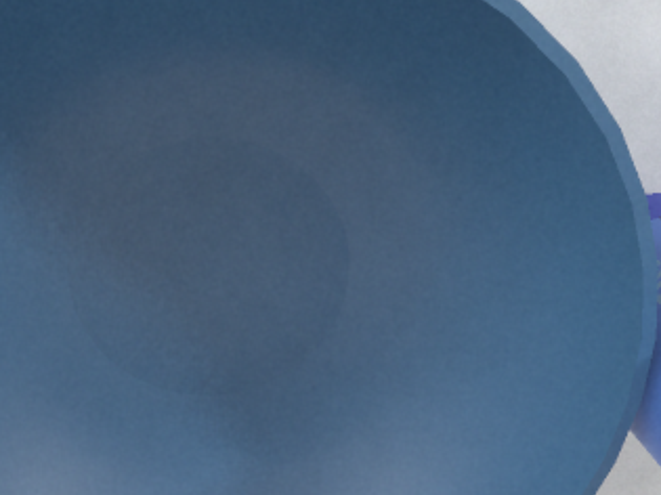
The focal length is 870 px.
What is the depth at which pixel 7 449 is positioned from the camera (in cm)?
21.4

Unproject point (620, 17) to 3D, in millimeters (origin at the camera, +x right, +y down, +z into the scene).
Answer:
(69, -55, 219)

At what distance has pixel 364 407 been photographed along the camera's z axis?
0.778ft

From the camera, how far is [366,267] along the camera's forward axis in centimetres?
22.8

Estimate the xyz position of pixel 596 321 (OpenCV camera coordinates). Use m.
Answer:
(0.058, 0.017, 0.196)

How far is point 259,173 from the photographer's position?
0.703ft

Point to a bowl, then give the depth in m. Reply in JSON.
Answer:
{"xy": [202, 290], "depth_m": 0.224}

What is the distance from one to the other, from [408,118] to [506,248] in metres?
0.039

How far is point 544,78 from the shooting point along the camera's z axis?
168mm

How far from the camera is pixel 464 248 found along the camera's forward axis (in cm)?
21.7

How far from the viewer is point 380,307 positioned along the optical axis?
0.761ft

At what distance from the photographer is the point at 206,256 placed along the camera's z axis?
22.0 cm
